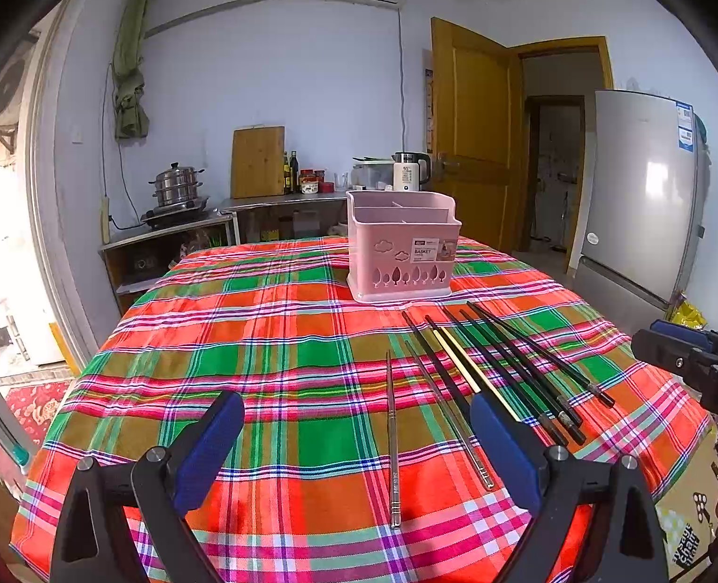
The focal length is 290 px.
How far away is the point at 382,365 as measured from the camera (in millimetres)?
274

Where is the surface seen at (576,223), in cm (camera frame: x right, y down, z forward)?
(229.6, -76.9, 236.4)

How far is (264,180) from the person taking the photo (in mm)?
1575

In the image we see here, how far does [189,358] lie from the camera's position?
10.72 inches

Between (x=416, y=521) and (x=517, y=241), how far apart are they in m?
3.572

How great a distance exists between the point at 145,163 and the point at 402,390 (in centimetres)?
194.0

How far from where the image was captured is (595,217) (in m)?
0.876

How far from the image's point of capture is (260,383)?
248 mm

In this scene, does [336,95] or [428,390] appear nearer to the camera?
[428,390]

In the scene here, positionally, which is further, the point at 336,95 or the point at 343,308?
the point at 336,95

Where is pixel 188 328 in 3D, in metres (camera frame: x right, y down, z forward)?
(-0.219, 0.044, 0.321)

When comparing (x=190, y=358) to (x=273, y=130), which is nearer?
(x=190, y=358)

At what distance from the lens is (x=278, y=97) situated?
145.0 centimetres

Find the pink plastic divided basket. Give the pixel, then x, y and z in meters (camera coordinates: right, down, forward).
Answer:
(402, 248), at (0.056, -0.057, 0.370)

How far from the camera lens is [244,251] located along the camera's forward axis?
0.637 m

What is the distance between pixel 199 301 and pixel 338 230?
145.0cm

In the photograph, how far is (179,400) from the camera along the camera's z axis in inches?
8.42

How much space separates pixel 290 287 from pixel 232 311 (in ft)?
0.308

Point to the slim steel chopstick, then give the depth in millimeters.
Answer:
(392,440), 193 millimeters
